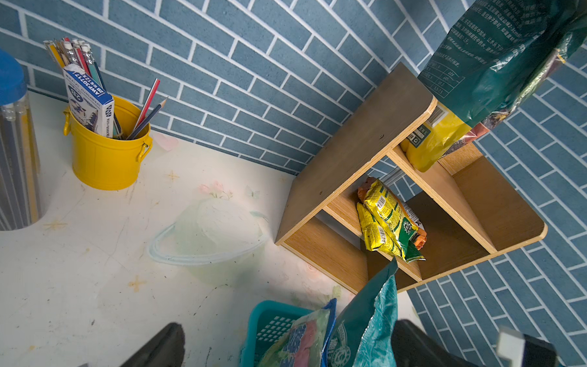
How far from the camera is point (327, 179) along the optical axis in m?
0.47

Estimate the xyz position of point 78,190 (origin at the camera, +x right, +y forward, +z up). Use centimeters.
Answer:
(-35.2, 35.0, -1.1)

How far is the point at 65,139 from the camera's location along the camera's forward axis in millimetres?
386

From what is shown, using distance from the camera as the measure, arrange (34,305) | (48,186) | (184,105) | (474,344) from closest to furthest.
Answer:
(34,305) < (48,186) < (184,105) < (474,344)

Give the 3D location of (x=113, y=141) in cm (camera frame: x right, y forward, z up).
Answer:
(-26.0, 31.5, 5.6)

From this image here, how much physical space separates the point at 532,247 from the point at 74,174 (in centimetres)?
109.5

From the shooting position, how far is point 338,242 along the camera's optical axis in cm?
66.4

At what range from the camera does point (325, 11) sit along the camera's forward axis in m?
0.44

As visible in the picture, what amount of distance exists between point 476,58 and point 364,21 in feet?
0.77

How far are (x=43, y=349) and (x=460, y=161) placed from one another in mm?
822

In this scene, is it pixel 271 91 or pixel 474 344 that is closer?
pixel 271 91

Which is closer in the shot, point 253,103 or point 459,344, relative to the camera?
point 253,103

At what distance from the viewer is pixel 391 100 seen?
435 millimetres

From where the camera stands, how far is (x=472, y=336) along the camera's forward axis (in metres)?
0.69

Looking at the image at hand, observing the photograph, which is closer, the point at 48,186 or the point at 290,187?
the point at 48,186

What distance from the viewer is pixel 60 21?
357 mm

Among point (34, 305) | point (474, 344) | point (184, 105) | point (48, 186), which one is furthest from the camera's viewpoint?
point (474, 344)

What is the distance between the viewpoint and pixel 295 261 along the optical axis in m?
0.54

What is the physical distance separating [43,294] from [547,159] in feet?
3.63

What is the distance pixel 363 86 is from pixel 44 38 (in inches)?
24.59

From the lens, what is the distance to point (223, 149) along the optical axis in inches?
24.26

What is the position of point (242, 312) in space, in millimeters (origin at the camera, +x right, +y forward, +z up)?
(-95, 390, -225)

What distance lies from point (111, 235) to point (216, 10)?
39.3 cm
